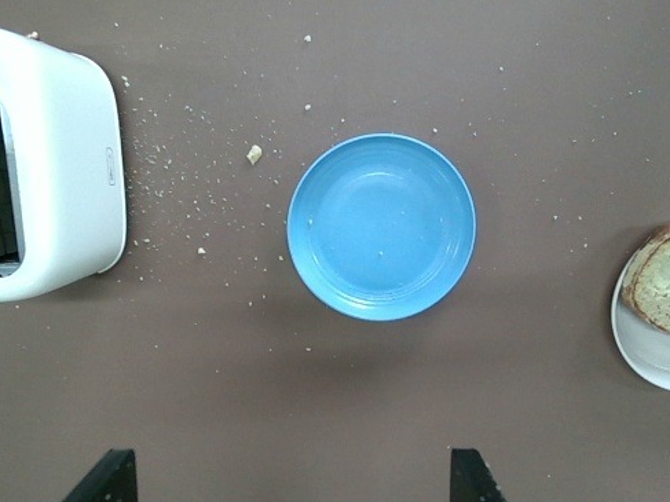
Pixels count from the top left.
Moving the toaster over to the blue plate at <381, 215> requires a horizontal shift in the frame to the right.
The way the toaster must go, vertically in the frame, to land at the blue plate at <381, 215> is down.
